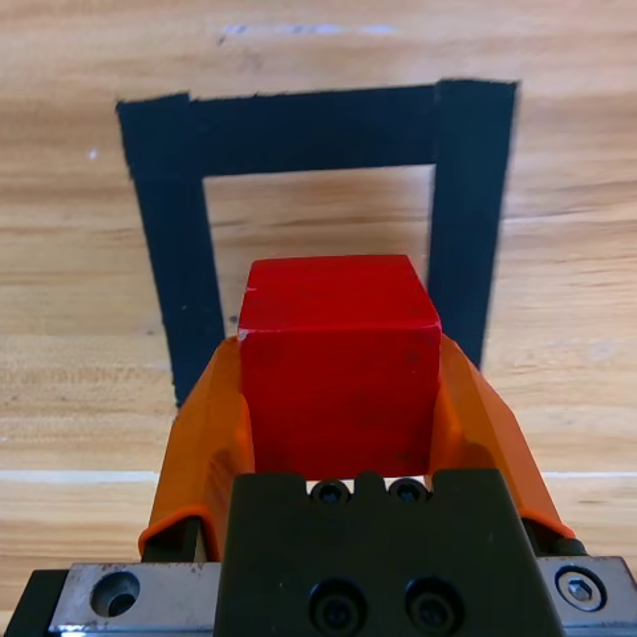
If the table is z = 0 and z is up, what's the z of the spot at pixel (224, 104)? 0 centimetres
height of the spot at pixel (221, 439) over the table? 7 centimetres
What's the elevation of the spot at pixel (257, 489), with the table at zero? 9 centimetres
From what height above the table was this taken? 14 centimetres
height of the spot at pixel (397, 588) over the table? 10 centimetres
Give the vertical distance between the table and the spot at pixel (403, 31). 0 centimetres
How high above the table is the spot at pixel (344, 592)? 10 centimetres
